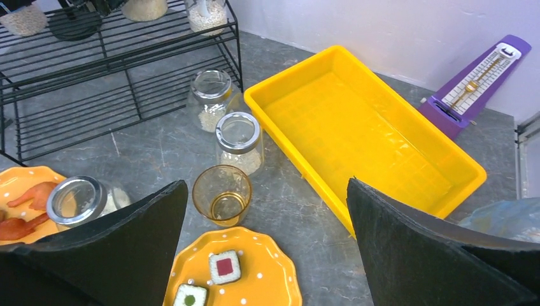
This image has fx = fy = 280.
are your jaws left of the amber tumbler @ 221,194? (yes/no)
no
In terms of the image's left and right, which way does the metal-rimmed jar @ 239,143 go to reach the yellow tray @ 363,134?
right
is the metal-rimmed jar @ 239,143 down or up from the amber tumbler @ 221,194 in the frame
up
